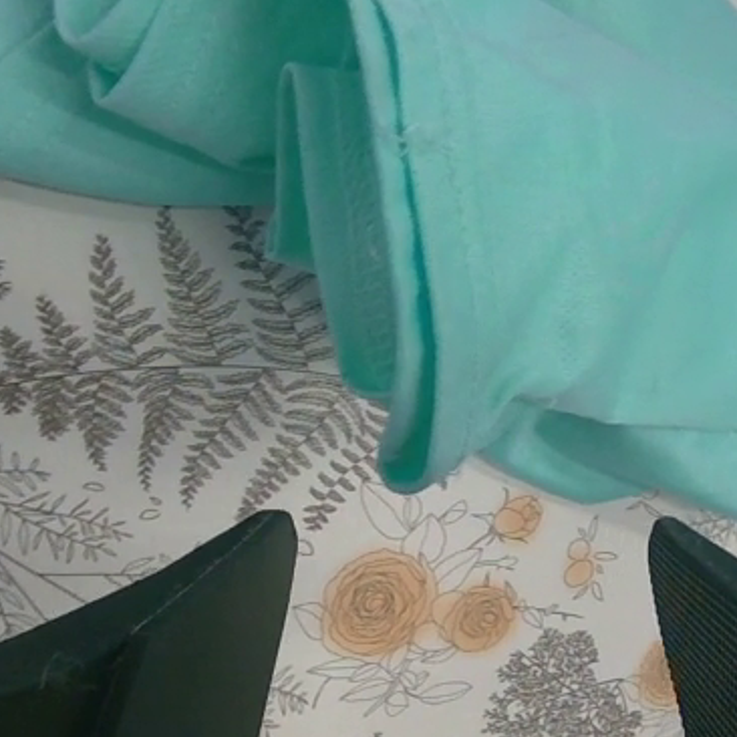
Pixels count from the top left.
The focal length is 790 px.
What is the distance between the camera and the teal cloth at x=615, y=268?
Close to 18.8 centimetres.
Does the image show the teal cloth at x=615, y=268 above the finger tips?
Yes.
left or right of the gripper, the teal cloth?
The answer is right.
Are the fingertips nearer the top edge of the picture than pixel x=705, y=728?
Yes.
